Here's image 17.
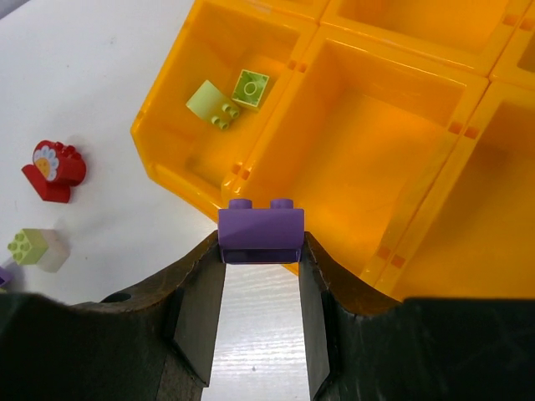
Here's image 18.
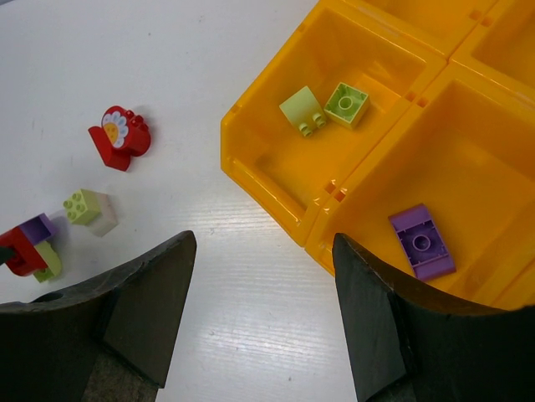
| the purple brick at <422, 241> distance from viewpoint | 265 millimetres. |
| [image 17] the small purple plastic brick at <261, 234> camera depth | 124 millimetres. |
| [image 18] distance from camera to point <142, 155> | 415 millimetres. |
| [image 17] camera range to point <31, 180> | 400 millimetres. |
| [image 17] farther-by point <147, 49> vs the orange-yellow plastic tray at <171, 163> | 62 millimetres. |
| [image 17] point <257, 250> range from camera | 129 millimetres. |
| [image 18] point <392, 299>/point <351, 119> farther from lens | Point <351, 119>. |
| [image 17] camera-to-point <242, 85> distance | 320 millimetres. |
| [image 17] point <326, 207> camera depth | 292 millimetres. |
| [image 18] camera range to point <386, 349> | 77 millimetres. |
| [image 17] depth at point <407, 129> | 276 millimetres. |
